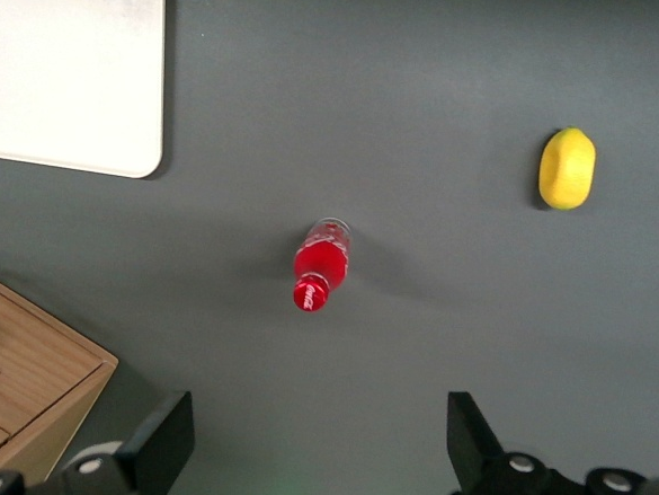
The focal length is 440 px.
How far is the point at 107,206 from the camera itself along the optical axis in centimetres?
54.8

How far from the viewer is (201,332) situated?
0.58 metres

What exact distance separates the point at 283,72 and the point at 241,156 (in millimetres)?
106

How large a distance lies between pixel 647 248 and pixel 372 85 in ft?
1.24

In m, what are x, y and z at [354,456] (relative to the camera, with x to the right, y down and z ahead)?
(0.036, 0.299, 0.616)

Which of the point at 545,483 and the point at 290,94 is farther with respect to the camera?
the point at 290,94

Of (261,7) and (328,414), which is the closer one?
(261,7)

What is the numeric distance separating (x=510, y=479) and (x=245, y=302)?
1.642ft

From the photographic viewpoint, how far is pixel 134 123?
20.27 inches

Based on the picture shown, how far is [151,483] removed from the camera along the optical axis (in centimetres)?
11.5

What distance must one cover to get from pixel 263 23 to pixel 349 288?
32.0 centimetres

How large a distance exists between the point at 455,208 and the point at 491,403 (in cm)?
27.4

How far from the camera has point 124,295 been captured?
1.903ft

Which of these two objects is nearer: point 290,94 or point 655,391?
point 290,94

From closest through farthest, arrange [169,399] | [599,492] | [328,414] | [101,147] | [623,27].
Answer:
[599,492]
[169,399]
[623,27]
[101,147]
[328,414]

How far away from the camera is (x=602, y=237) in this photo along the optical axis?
50.4cm

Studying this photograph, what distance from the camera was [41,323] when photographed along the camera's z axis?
57.6cm

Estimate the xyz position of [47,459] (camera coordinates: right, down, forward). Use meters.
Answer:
(-0.365, 0.275, 0.566)

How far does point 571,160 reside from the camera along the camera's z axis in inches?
17.26

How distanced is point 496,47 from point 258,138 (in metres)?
0.28

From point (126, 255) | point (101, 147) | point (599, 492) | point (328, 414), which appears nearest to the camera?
point (599, 492)

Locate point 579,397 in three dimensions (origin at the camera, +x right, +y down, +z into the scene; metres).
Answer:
(0.333, 0.200, 0.562)

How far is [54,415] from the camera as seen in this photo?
0.48 metres
